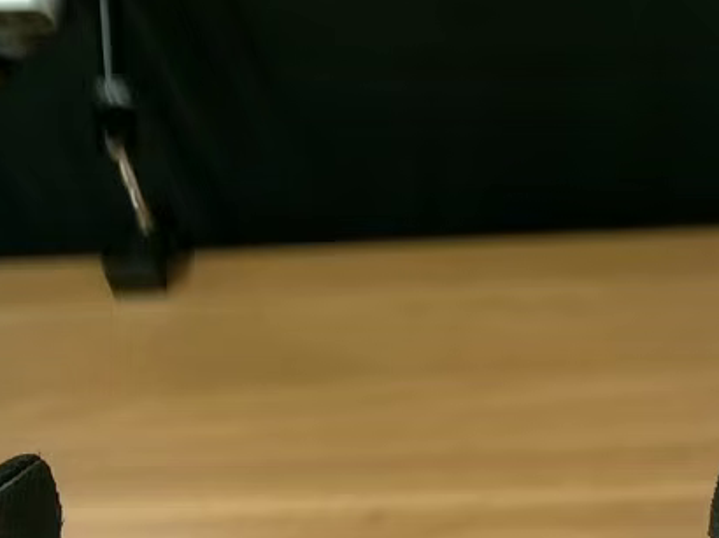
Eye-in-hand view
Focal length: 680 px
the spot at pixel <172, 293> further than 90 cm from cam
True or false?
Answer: False.
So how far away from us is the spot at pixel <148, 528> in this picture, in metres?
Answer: 0.417 m.
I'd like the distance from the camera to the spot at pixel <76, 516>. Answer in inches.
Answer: 16.8 in.
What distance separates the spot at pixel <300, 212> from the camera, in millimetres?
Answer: 726 mm.
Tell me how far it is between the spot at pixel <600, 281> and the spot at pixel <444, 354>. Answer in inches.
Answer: 5.7 in.
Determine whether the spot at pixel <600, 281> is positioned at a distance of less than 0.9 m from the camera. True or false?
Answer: True.
